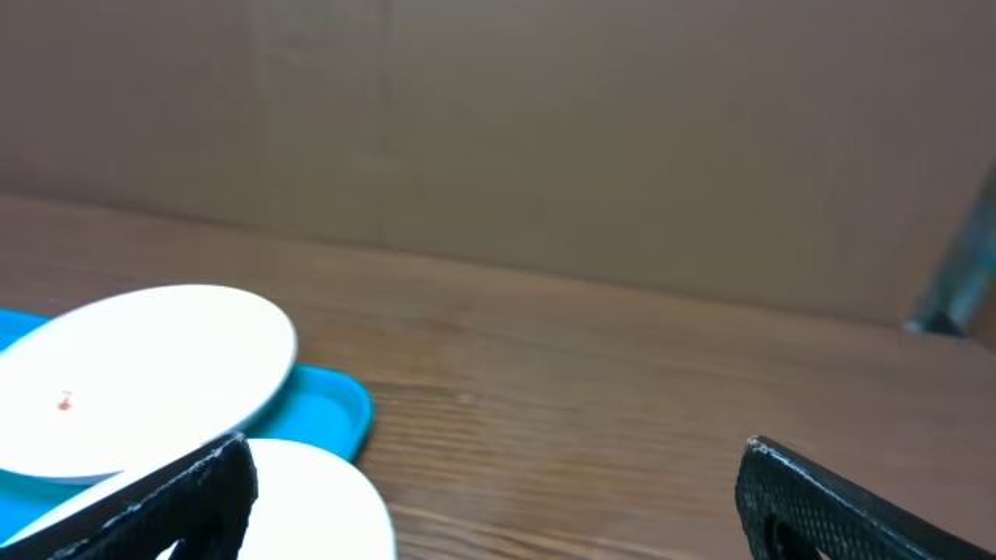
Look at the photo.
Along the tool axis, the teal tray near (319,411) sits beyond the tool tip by 8.5 inches.
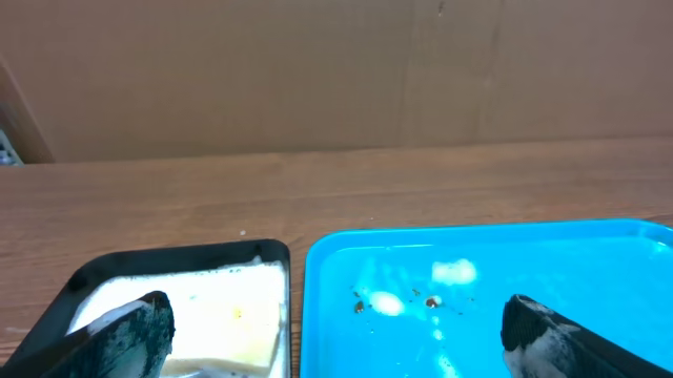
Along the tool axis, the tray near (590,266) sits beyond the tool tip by 8.0 inches.
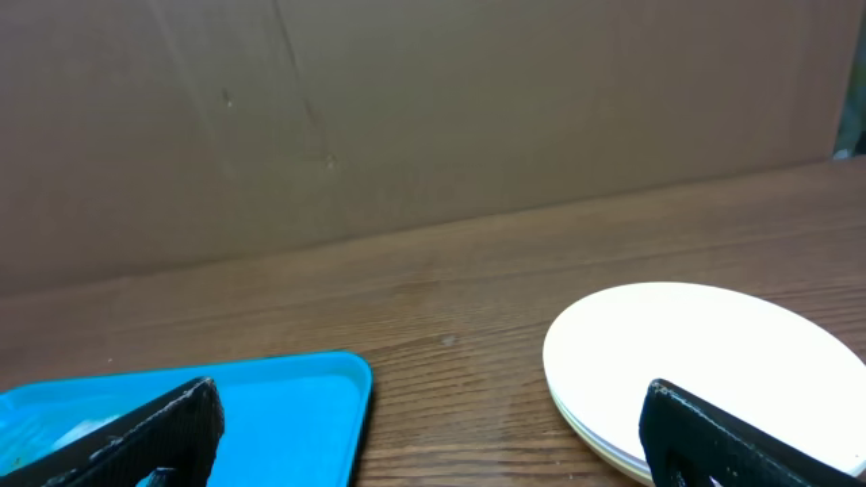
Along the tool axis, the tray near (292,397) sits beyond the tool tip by 8.2 inches.
